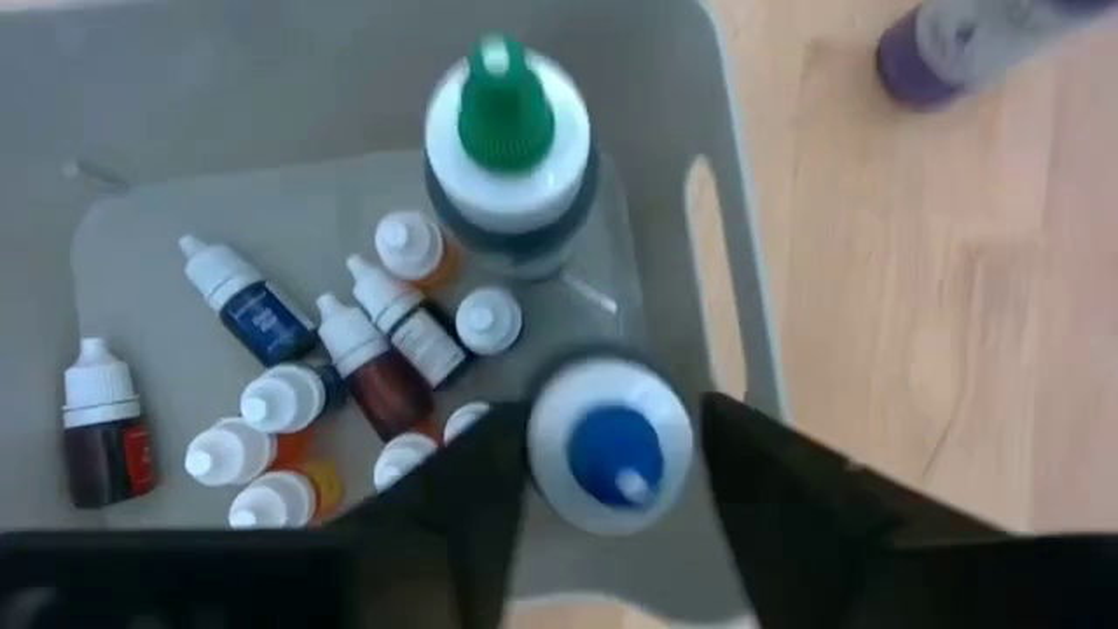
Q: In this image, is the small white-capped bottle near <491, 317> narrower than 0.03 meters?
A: yep
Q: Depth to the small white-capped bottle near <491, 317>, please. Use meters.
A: about 0.160 meters
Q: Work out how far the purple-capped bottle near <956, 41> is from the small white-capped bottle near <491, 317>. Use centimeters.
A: about 16.2 centimeters
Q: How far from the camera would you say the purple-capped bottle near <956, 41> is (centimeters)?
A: about 16.8 centimeters
